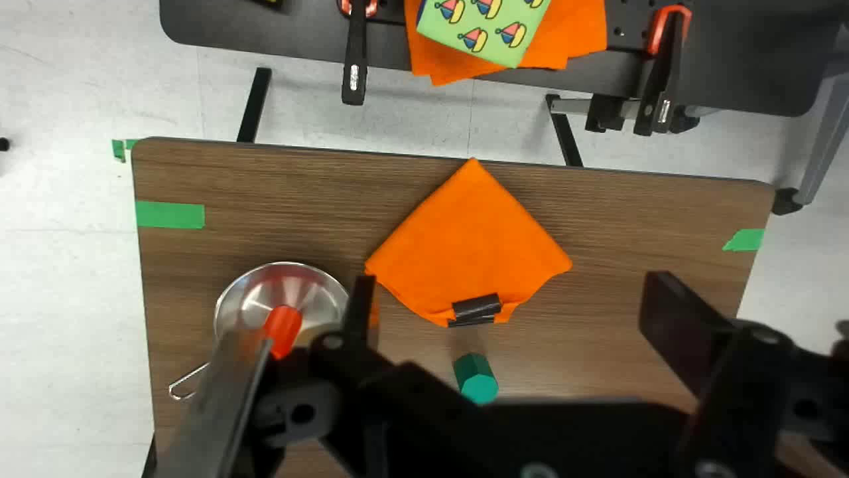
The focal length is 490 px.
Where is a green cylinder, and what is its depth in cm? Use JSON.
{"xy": [476, 379], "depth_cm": 49.2}
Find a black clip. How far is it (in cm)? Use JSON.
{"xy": [476, 307], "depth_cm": 47.4}
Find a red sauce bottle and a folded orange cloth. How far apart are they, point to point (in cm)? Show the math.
Red sauce bottle: pixel (283, 326), depth ~ 45.3 cm
Folded orange cloth: pixel (467, 239), depth ~ 45.9 cm
Gap across the image ~ 19.0 cm
Depth gap = 45.9 - 45.3 = 0.6 cm
Total distance = sqrt(gap across the image**2 + depth gap**2) = sqrt(19.0**2 + 0.6**2) = 19.0 cm
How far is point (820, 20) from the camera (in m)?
0.526
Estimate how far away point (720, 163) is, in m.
1.178
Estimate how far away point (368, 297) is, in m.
0.138
